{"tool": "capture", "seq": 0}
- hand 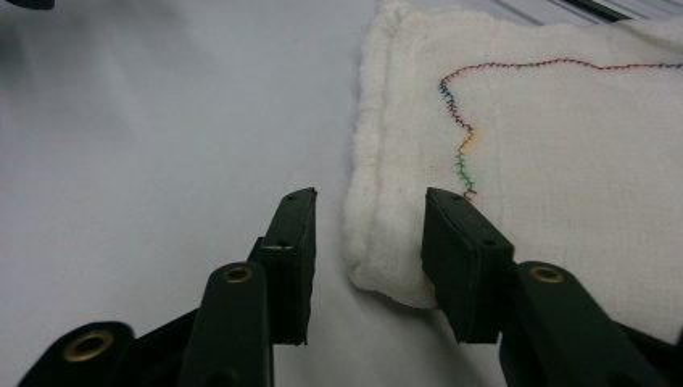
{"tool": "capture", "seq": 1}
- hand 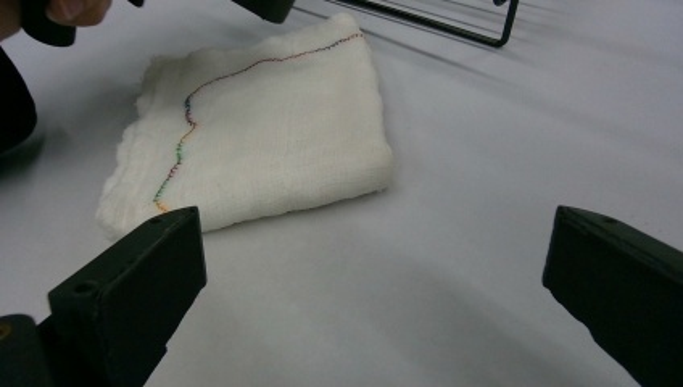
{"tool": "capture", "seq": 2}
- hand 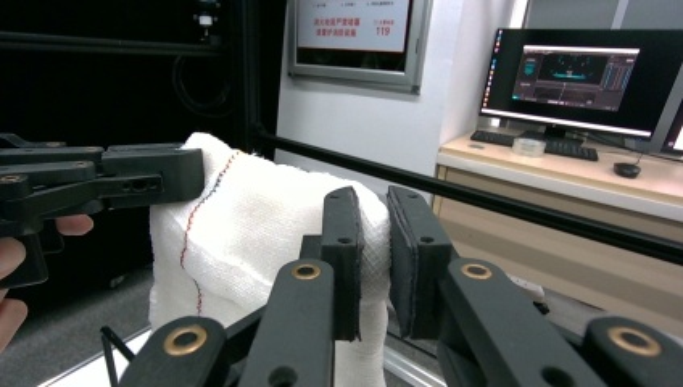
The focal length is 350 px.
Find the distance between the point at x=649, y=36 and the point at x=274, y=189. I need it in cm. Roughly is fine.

156

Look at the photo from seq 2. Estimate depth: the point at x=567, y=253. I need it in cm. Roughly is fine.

115

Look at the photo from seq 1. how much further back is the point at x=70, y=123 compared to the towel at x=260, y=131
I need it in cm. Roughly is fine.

6

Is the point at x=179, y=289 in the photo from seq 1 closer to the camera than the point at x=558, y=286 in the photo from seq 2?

Yes.

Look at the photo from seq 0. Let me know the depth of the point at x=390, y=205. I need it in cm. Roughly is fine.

12

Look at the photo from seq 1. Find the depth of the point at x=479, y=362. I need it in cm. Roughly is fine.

12

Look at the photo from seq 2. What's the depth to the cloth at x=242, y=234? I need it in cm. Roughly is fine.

15

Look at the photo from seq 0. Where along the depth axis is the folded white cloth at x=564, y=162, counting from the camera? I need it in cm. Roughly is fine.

12

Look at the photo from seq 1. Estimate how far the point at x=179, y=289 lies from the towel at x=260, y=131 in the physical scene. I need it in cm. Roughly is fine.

11

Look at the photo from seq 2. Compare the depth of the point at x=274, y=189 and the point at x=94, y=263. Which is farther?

point at x=94, y=263

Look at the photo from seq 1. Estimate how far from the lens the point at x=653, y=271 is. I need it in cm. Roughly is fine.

6

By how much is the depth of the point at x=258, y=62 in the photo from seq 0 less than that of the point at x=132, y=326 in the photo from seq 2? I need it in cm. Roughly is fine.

119

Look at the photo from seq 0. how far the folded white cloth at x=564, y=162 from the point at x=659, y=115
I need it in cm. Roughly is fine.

4

